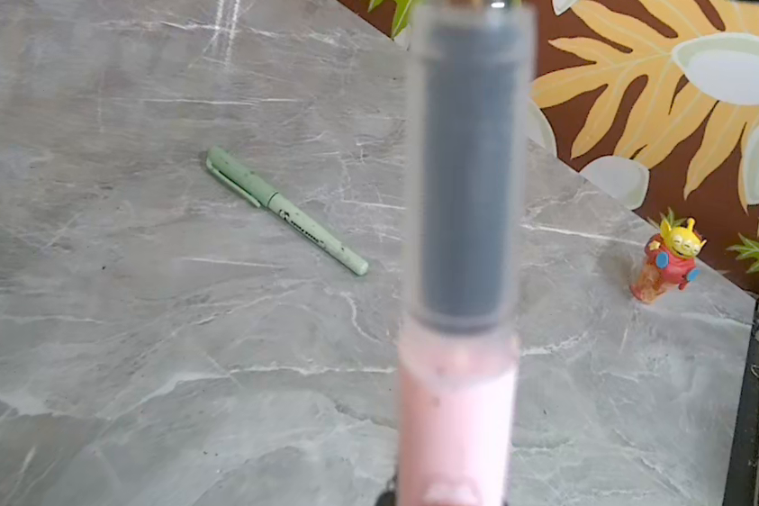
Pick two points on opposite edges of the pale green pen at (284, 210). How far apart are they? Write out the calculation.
True span ≈ 13.7 cm
Opposite edges: (206, 154), (367, 270)
Span in the image = sqrt((367 - 206)^2 + (270 - 154)^2) = 198 px
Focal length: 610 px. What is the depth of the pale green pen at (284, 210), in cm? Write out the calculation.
Distance = focal length * true span / span in the image = 610 * 13.7 / 198 = 42.2 cm
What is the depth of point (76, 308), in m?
0.32
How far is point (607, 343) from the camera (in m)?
0.45
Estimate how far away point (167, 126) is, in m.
0.44
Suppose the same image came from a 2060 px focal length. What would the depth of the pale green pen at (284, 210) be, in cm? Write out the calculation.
Distance = focal length * true span / span in the image = 2060 * 13.7 / 198 = 142.5 cm
